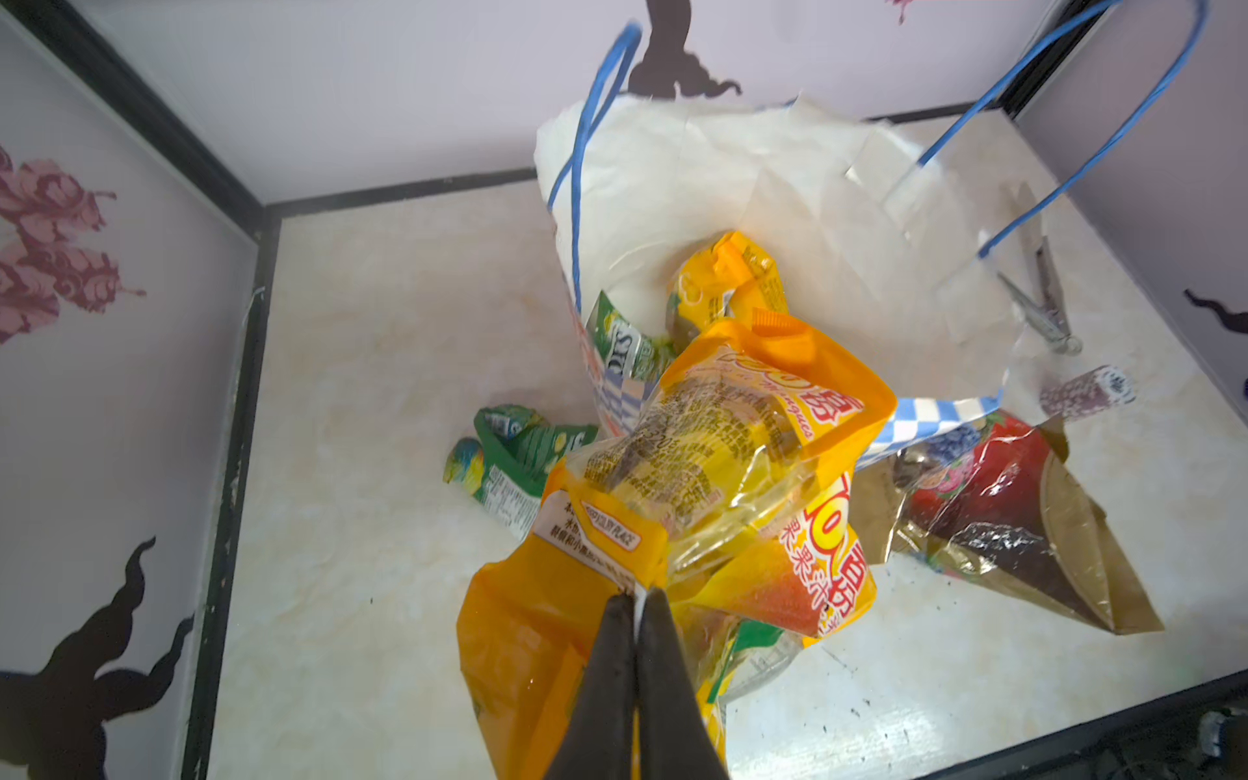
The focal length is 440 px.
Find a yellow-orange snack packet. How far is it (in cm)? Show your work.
Pixel: (725, 283)
Edge pixels: (667, 304), (776, 266)
Apparent size = √((776 − 667)² + (304 − 266)²) = 115 px
Real size ≈ 11.5 cm
Distance = focal length × real size ÷ apparent size = 440 × 11.5 ÷ 115 = 44.0 cm
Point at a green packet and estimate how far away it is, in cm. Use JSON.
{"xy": [500, 464], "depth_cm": 41.1}
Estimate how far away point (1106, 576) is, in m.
0.35
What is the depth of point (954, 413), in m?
0.23
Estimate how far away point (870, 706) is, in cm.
39.3
